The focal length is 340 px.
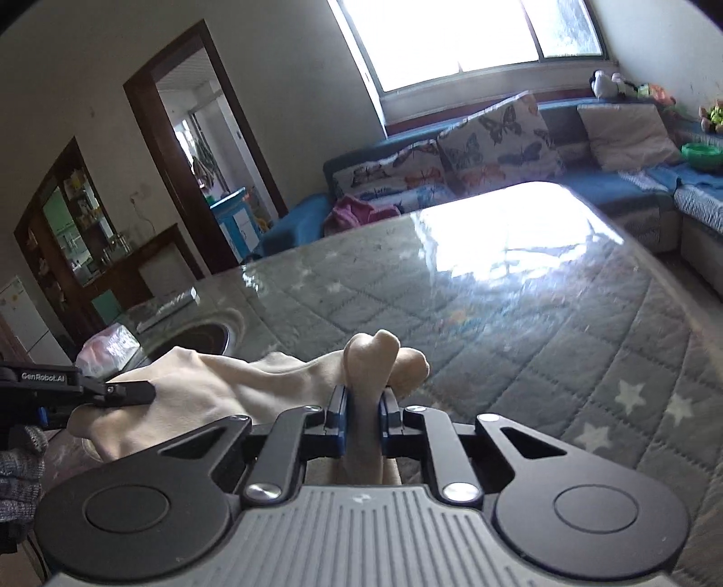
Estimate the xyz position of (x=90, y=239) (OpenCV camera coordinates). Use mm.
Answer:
(-2874, -789, 2601)

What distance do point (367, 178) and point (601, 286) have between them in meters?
1.646

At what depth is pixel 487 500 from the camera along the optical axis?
0.056 metres

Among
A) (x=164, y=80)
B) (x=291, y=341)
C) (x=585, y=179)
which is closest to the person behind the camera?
(x=291, y=341)

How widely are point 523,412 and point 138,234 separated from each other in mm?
3105

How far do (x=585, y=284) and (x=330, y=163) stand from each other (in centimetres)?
184.6

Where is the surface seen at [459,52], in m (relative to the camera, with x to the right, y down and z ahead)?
(0.760, -2.037, 1.930)

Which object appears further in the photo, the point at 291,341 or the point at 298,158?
the point at 298,158

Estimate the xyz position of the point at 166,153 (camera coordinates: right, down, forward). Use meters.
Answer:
(-1.491, -1.224, 2.019)

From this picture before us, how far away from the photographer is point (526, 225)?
1.237 ft

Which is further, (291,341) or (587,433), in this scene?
(291,341)

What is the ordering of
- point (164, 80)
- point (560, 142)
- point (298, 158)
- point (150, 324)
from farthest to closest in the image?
point (164, 80)
point (298, 158)
point (560, 142)
point (150, 324)

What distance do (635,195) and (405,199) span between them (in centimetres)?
109.6

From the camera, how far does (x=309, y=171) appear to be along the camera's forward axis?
196.4cm

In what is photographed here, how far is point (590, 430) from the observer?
0.148 metres

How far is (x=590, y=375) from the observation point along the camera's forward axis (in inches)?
6.97

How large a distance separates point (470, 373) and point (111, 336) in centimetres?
58.7

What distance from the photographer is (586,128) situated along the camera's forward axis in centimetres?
134.0

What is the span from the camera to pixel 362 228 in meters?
0.583

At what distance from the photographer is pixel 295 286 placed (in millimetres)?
479

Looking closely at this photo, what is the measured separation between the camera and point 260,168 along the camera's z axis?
2.005 meters

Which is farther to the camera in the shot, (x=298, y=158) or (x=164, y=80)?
(x=164, y=80)

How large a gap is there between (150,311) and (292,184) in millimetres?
1552
